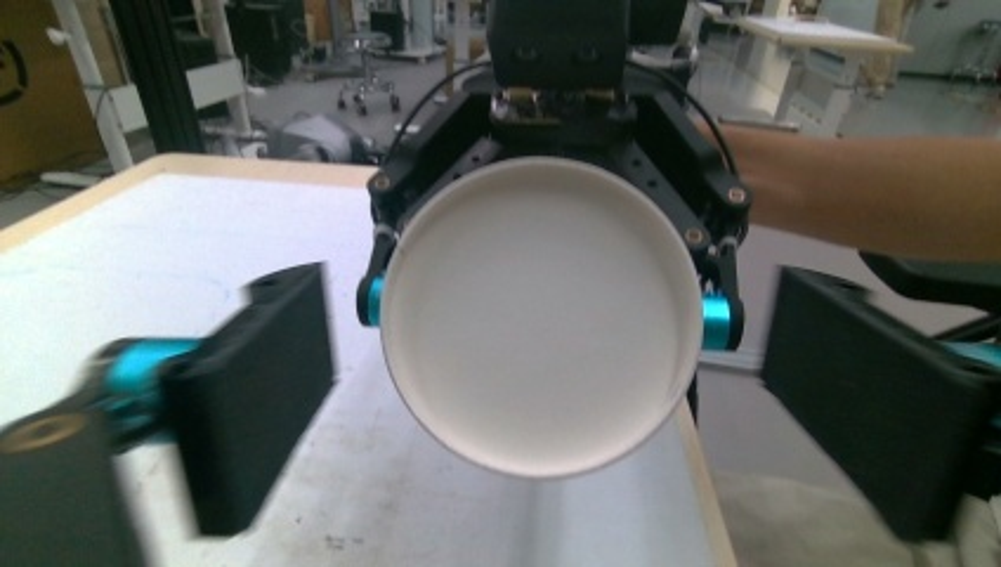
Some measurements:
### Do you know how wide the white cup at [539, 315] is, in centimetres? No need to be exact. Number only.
6

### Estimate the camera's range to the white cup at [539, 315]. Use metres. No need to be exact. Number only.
0.09

